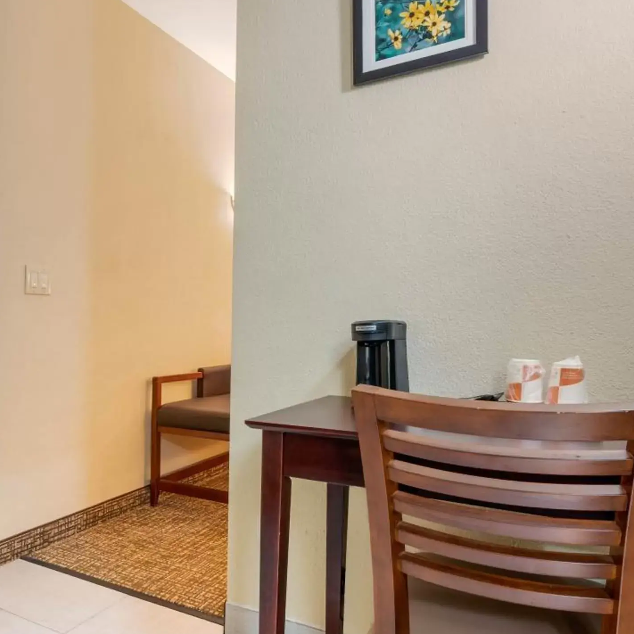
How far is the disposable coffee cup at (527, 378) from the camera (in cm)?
117.0
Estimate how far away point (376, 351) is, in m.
1.383
